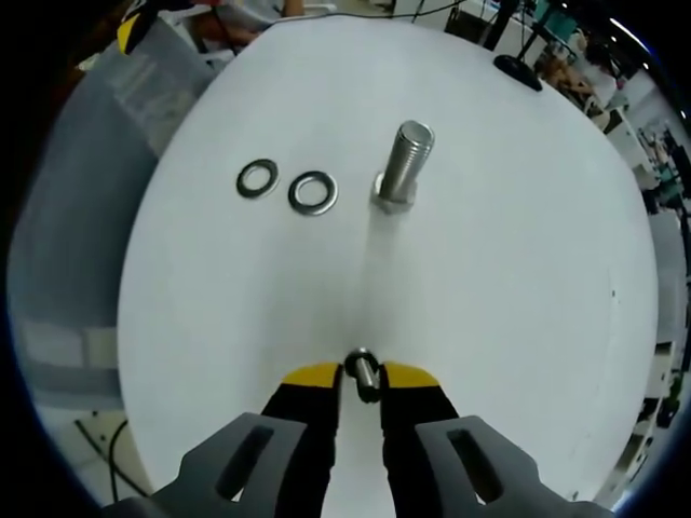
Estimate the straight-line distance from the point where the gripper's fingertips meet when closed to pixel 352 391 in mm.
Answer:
22

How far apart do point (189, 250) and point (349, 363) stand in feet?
0.470

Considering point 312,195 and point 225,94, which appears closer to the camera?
point 312,195

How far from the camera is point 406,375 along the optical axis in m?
0.088

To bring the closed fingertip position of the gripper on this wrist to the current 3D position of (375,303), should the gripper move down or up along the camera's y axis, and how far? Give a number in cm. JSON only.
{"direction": "up", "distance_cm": 3.7}

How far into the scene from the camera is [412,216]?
0.508 ft

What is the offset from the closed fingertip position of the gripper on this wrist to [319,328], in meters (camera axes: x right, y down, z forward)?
(-0.026, -0.021, 0.013)

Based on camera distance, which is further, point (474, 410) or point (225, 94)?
point (225, 94)

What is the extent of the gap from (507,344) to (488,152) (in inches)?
6.83

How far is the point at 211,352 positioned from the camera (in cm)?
13.1

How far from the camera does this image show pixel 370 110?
0.570ft

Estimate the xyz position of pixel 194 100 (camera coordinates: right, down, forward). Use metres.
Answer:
(-0.201, -0.206, 0.179)

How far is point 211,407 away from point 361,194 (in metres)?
0.197

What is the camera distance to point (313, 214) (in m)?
0.151

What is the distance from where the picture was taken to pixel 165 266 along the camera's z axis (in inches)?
5.50

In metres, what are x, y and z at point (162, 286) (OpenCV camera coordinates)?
(-0.155, 0.018, 0.136)

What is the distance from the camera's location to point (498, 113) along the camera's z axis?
0.189 metres

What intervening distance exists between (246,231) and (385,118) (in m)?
0.151

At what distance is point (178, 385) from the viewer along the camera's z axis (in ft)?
0.402

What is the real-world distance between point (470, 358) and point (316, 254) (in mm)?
130

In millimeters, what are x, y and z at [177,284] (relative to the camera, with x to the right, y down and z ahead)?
(-136, 16, 138)

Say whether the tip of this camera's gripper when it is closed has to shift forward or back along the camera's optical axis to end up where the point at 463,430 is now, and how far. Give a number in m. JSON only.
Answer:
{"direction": "back", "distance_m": 0.077}

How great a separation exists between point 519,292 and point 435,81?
0.245 m

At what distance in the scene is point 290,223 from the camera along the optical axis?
150mm

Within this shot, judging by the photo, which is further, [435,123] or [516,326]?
[435,123]
